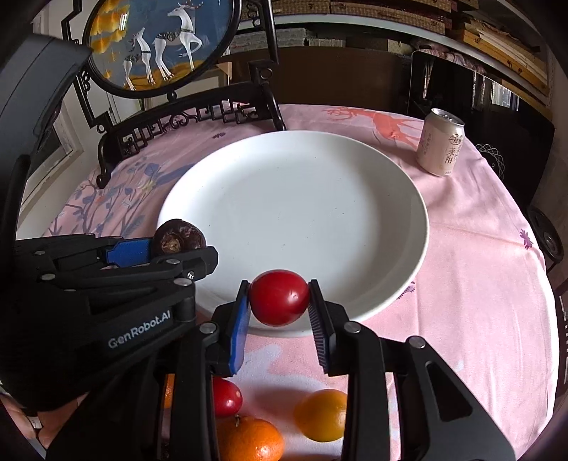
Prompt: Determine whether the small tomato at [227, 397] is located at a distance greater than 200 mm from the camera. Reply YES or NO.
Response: NO

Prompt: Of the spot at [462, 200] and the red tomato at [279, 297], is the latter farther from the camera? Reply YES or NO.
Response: NO

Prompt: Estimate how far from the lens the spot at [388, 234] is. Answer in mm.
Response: It's roughly 182 mm from the lens.

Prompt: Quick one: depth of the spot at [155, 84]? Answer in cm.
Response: Somewhere near 28.1 cm.

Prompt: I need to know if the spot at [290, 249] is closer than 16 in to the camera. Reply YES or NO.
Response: YES

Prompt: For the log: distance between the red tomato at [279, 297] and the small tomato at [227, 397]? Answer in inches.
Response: About 2.9 in.

